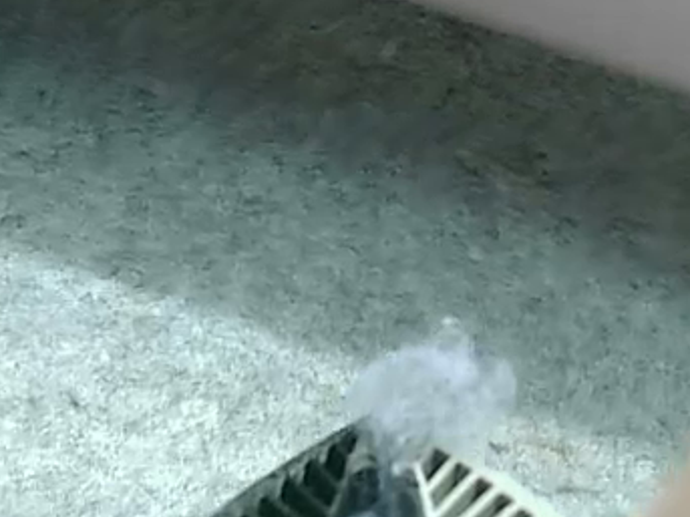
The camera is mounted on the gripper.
Estimate the distance from the camera to the point at column 232, row 33. Say it as you would aloud.
=> Fourteen inches
Distance of the point at column 324, row 485 relative to the point at column 1, row 145? Say it as you would aloud.
=> Eight inches
Looking at this photo, what's the depth of the point at column 1, row 145? Say it as you would aloud.
=> Twelve inches
